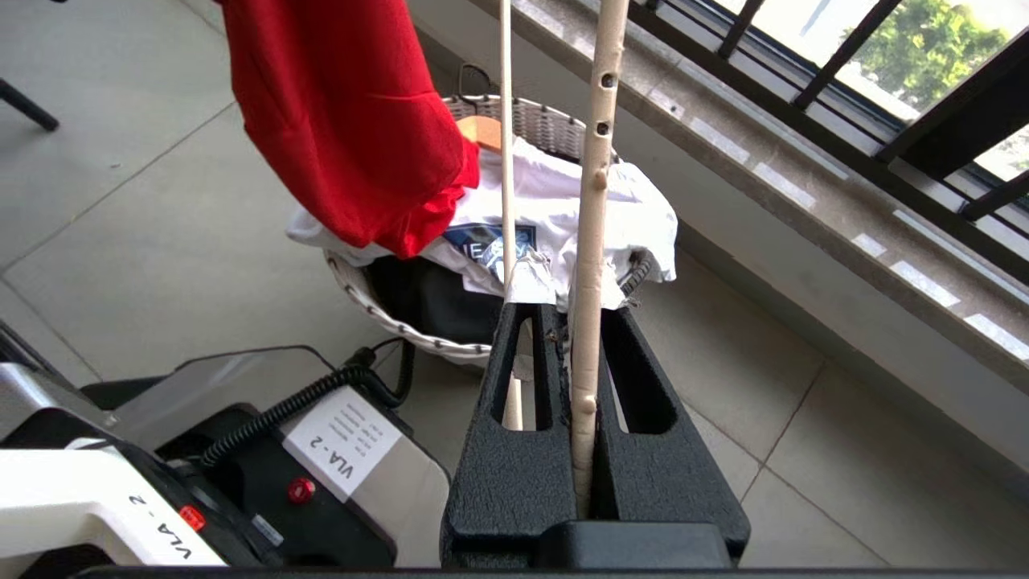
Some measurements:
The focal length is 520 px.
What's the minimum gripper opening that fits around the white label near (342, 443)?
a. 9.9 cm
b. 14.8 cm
a
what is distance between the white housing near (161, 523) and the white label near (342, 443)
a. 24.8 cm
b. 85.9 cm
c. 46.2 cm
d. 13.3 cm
a
